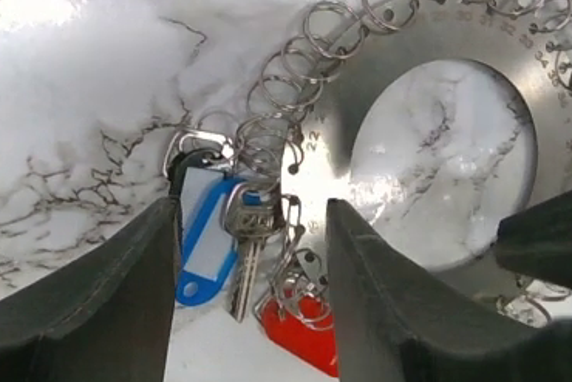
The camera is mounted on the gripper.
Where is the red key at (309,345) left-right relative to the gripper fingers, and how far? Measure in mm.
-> Right 19 mm
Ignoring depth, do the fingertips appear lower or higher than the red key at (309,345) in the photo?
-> Higher
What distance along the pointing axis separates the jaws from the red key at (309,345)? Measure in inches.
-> 0.2 in
